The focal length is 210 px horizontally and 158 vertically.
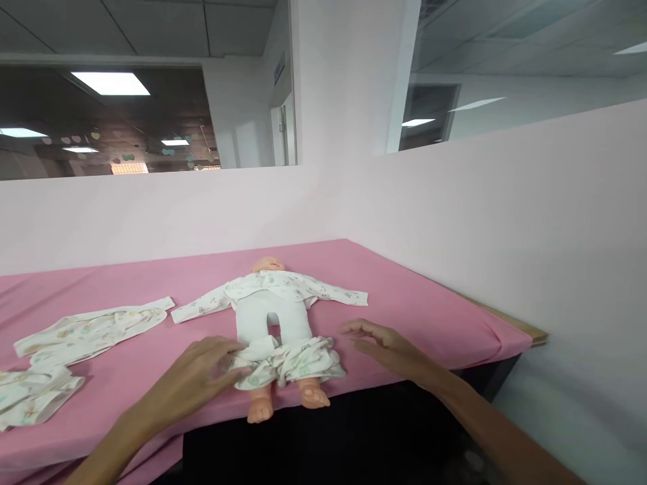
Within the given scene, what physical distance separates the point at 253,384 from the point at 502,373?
61.5 cm

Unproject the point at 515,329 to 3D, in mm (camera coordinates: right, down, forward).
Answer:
(376, 239, 563)

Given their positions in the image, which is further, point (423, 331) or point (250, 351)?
point (423, 331)

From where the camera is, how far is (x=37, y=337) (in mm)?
338

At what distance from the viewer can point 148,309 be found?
472 mm

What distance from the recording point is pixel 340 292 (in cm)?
59.3

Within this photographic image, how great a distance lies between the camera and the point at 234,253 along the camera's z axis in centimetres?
97.1

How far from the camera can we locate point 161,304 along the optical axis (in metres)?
0.518

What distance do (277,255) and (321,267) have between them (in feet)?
0.768

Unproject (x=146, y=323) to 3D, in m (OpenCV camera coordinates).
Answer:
(-0.433, 0.269, 0.441)

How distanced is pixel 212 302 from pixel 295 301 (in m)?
0.230

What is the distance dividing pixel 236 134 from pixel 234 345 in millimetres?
2206

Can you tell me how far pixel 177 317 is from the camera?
18.02 inches

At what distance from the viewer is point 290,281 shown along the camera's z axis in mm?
553

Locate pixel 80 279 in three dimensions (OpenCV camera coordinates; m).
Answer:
(-1.045, 0.221, 0.700)

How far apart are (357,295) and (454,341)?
20.5cm

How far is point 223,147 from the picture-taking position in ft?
5.996

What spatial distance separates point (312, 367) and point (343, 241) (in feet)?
2.767

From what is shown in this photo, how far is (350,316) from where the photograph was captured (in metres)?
0.545
